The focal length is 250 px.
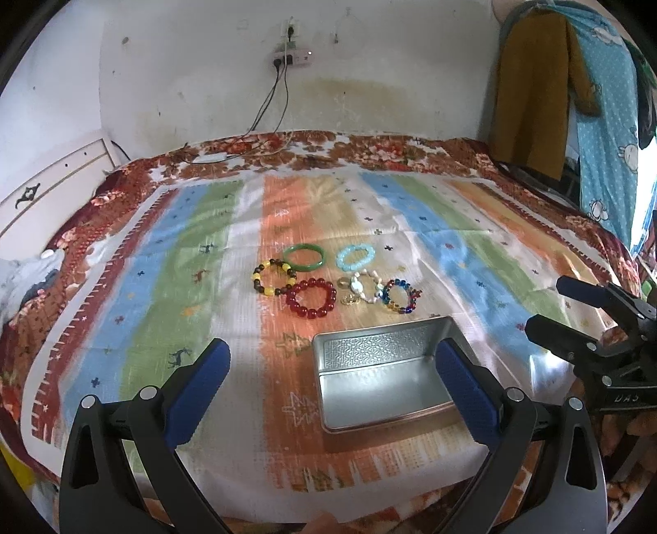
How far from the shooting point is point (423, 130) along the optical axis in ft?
3.721

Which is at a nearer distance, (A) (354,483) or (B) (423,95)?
(A) (354,483)

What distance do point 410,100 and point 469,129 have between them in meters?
0.432

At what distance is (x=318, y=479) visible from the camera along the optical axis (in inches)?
6.35

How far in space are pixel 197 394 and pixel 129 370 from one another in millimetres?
260

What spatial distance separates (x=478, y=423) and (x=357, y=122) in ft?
4.143

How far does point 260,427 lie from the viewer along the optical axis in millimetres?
198

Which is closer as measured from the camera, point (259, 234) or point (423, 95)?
point (259, 234)

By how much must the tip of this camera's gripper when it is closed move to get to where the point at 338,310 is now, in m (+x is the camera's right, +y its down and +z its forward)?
(0.008, 0.019, 0.211)

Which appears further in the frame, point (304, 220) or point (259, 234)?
point (304, 220)

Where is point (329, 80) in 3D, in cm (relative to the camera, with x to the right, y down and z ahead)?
(-1.5, -86.4, 90.8)

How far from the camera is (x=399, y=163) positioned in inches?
37.77

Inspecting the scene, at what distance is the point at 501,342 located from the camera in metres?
0.286

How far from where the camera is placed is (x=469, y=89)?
0.993 m

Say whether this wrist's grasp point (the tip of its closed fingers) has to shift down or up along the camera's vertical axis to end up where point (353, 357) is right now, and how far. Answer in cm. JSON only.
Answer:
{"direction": "down", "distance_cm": 5.3}

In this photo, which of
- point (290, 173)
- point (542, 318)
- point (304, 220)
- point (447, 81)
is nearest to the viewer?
point (542, 318)

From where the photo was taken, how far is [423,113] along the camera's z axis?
1.074 m

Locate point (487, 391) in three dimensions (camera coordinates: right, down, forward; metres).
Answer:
(0.052, 0.040, 0.066)

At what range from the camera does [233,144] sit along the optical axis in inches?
37.35

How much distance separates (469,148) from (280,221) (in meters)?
1.118

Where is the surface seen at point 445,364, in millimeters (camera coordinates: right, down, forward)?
(49, 41, 98)

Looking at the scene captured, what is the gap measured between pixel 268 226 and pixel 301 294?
0.706ft

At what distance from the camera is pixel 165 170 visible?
0.805 m

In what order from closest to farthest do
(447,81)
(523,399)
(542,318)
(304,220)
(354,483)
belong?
(523,399) < (542,318) < (354,483) < (304,220) < (447,81)

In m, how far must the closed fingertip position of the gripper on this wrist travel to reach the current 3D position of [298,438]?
0.140

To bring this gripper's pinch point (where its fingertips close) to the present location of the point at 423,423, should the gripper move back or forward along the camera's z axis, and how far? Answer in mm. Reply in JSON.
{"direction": "forward", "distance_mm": 46}

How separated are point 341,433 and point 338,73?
1.253m
